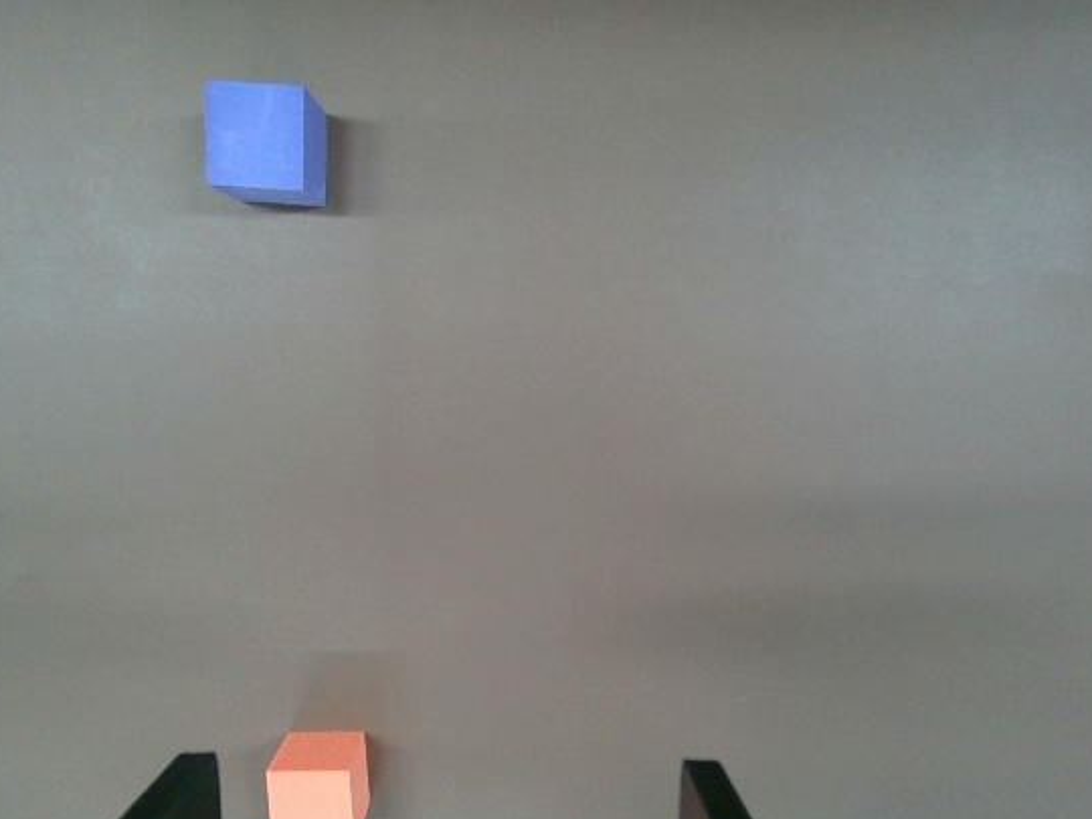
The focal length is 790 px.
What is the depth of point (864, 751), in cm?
60.9
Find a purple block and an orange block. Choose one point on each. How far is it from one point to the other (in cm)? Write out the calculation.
Purple block: pixel (265, 142), depth ~ 46.9 cm
Orange block: pixel (320, 791), depth ~ 55.3 cm
Gap across the image ~ 42.4 cm
Depth gap = 55.3 - 46.9 = 8.4 cm
Distance = sqrt(gap across the image**2 + depth gap**2) = sqrt(42.4**2 + 8.4**2) = 43.2 cm
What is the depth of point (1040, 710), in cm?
60.3
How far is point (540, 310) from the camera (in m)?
0.545
